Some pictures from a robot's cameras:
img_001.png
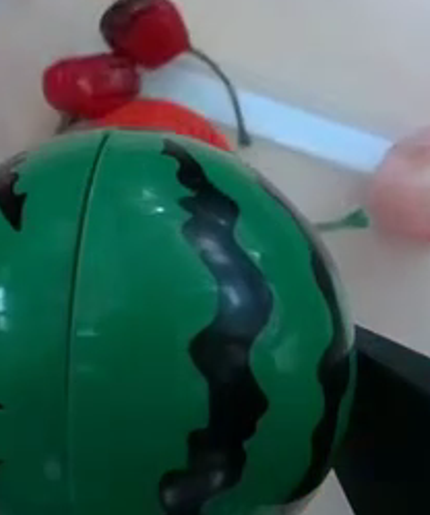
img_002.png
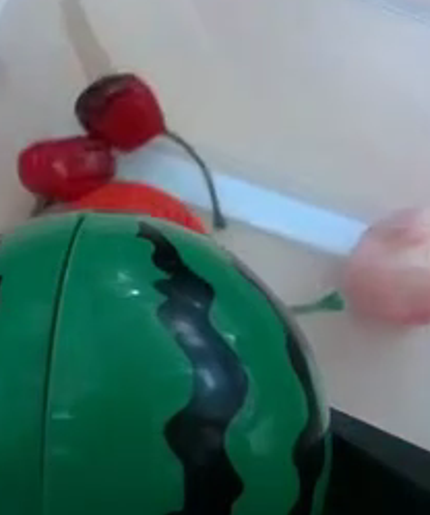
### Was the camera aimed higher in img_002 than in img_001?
Yes

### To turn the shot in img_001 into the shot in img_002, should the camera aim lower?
No

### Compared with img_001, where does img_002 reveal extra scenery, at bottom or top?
Top

